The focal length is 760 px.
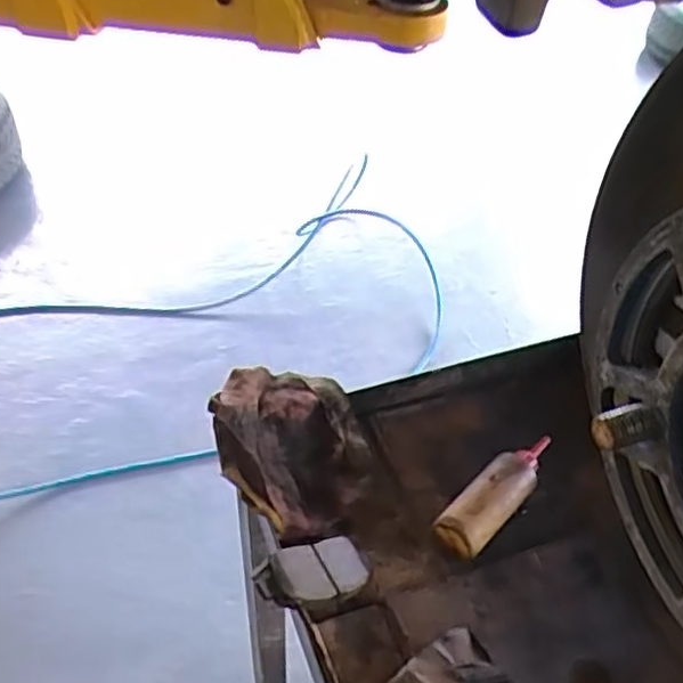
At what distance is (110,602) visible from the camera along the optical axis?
142.0 cm

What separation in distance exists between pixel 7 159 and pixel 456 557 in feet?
6.947

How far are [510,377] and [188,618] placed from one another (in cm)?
91.0

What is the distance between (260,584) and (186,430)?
1.052m

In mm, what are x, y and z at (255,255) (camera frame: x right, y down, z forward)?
(-257, -257, 2278)

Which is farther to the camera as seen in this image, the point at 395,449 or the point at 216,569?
the point at 216,569

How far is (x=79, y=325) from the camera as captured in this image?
181.2 cm

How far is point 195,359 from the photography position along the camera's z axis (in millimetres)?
1720

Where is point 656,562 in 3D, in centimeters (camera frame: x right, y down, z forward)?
(10.4, 7.3, 25.1)

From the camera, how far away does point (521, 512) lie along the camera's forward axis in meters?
0.657

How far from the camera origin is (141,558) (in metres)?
1.482

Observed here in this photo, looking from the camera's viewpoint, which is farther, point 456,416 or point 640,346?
point 456,416

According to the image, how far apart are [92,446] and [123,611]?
14.54 inches

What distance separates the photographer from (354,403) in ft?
2.308

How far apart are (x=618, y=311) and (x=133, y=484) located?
1.451 m

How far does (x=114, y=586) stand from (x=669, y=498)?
1.387m

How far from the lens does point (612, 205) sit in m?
0.289

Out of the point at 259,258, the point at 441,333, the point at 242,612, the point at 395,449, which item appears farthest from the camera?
the point at 259,258

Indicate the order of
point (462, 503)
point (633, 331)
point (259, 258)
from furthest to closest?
point (259, 258), point (462, 503), point (633, 331)

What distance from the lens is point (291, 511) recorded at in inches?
26.00

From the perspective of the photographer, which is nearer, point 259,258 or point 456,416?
point 456,416

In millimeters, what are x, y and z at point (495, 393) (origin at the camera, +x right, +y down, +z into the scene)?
(149, 51, 732)

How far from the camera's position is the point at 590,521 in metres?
0.700
